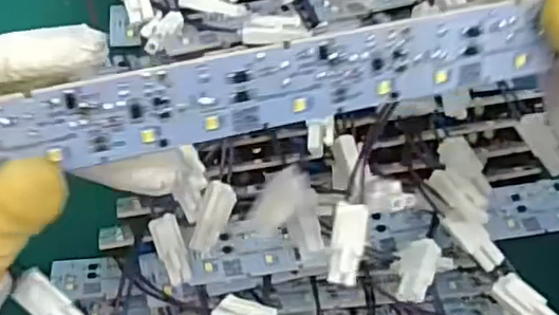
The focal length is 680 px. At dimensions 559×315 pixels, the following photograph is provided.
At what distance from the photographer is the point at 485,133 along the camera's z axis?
0.313 metres

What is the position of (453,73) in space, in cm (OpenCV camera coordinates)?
(4.7, -2.3, 19.0)

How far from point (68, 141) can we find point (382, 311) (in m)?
0.181

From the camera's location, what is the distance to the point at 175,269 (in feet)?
0.820

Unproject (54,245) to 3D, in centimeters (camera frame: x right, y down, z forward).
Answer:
(-9.6, 3.7, 28.8)

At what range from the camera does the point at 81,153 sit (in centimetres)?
17.0

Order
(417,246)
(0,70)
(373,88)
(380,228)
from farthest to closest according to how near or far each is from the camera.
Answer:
(380,228) → (417,246) → (373,88) → (0,70)

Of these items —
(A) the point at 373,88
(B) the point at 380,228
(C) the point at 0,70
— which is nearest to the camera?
(C) the point at 0,70

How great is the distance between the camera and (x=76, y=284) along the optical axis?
0.277m

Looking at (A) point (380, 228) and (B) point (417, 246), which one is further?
(A) point (380, 228)

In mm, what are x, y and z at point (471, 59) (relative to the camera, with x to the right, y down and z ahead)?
(52, -27, 190)

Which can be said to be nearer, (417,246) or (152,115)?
(152,115)

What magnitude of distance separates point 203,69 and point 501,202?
182mm

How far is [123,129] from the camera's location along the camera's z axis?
0.554 ft

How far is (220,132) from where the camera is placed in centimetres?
17.8

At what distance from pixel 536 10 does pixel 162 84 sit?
0.336 ft

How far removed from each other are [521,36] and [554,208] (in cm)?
13.7

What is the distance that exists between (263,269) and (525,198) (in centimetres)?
12.1

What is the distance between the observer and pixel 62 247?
11.42 inches

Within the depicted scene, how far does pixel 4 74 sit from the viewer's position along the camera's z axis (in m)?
0.158

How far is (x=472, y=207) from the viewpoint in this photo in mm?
252

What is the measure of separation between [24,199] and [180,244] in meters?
0.099

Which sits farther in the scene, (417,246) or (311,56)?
(417,246)
